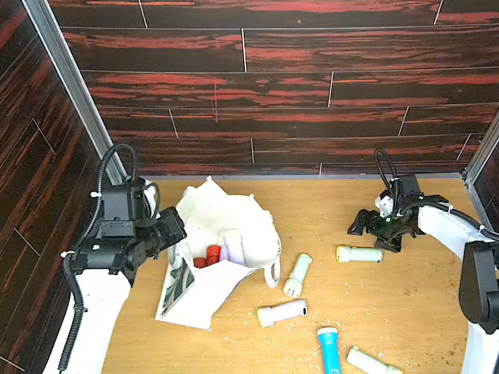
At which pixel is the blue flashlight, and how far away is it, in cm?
(329, 342), 84.6 cm
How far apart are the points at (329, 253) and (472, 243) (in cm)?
50.0
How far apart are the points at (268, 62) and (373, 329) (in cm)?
71.7
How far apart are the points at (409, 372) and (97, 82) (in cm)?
107.2
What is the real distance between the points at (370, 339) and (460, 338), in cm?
21.6
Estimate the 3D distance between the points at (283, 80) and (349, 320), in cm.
63.9
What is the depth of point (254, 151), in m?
1.162
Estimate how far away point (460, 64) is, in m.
0.940
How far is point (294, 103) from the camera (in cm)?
101.6
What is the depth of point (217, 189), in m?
0.839
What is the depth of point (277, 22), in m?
0.851
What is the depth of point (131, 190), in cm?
57.7
